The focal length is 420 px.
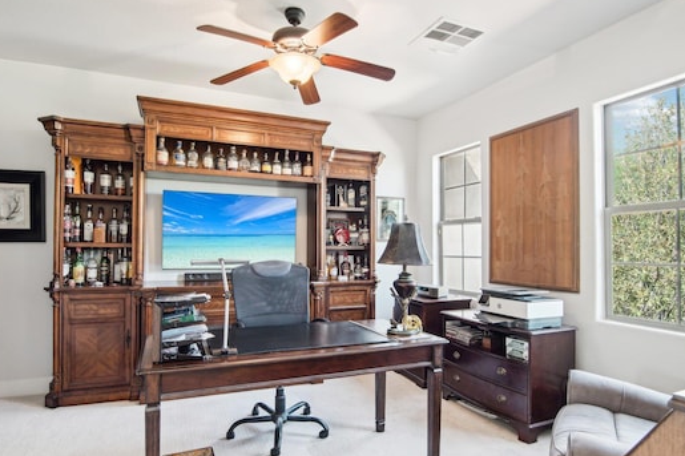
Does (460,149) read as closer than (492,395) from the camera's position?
No

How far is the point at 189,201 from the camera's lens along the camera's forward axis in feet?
12.9

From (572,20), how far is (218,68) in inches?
107

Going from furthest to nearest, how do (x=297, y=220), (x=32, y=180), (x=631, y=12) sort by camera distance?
(x=297, y=220), (x=32, y=180), (x=631, y=12)

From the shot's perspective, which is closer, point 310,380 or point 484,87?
point 310,380

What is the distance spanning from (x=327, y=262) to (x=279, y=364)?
2.50 meters

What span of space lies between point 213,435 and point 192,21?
2.80 metres

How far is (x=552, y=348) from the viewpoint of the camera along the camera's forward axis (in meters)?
2.88

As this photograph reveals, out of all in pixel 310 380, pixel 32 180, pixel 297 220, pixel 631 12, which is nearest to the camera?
pixel 310 380

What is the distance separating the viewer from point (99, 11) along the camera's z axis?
277 centimetres

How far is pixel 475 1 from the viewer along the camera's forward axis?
266 centimetres

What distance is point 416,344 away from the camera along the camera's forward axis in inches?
86.0

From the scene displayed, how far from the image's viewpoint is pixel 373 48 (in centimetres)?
329

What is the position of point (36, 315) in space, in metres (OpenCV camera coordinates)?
(-2.60, 0.75, 3.53)

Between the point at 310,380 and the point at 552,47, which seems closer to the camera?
the point at 310,380

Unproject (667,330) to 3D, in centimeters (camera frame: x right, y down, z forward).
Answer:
(202, 64, 257)

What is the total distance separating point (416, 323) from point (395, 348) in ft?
0.93

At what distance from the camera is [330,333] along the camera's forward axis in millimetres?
2405

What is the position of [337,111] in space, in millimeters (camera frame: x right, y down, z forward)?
(-59, -1289, 4680)

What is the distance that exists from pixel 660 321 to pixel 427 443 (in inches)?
67.2

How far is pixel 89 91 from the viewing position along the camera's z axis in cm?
373

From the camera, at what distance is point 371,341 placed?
86.5 inches

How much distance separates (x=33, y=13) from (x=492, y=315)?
12.5ft
